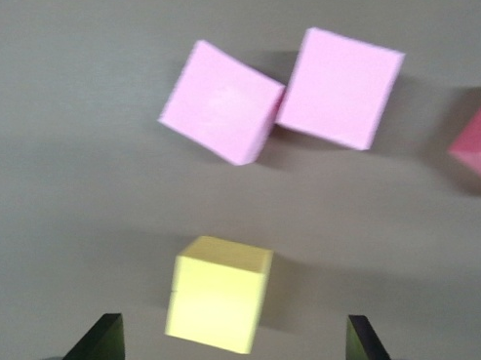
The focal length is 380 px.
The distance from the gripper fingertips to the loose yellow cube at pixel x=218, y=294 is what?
roughly 10.5 cm
